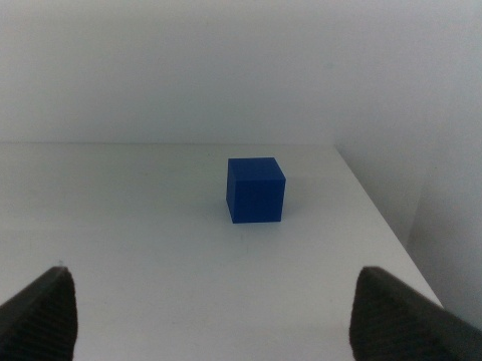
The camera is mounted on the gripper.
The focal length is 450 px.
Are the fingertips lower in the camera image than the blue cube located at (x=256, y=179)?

Yes.

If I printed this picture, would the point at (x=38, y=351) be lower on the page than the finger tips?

Yes.

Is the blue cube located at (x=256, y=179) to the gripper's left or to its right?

Right.

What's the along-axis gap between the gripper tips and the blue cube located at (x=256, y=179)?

Around 320 millimetres.

